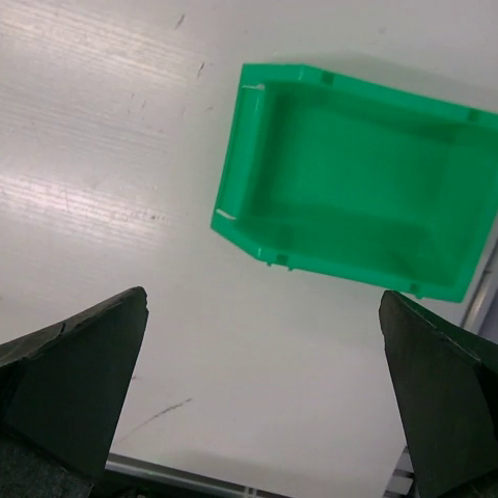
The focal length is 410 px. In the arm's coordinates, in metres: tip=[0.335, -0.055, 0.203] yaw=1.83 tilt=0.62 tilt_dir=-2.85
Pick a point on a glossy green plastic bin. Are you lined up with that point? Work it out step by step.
Glossy green plastic bin: pixel (359, 181)
Spot straight below the gripper: (278, 211)
Error right in the picture ≈ 0.065 m
Error up in the picture ≈ 0.024 m
Picture right, in the arm's axes = (cos(yaw), sin(yaw)) = (cos(1.83), sin(1.83)) = (-0.256, 0.967)
Picture up, in the arm's axes = (-sin(yaw), cos(yaw)) = (-0.967, -0.256)
Move = error right × picture right + error up × picture up = 0.065 × (-0.256, 0.967) + 0.024 × (-0.967, -0.256) = (-0.040, 0.057) m
Goal = tip + move = (0.335, -0.055) + (-0.040, 0.057) = (0.295, 0.002) m
Length of the move = √((-0.040)² + 0.057²) = 0.070 m
Lined up (within 0.02 m)? 0.070 ≥ 0.02, so no
